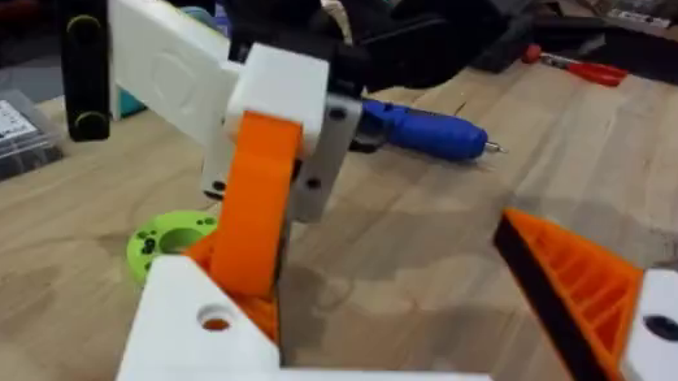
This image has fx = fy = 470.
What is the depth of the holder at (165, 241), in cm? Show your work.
Physical size ≈ 8.0 cm
Edges: (128, 264), (200, 210)
Size in the image = √((200 - 128)² + (264 - 210)²) = 90 px
Distance = focal length · physical size / size in the image = 470 · 8.0 / 90 = 41.8 cm
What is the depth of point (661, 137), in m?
0.627
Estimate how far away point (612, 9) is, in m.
0.921
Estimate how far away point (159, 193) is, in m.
0.481
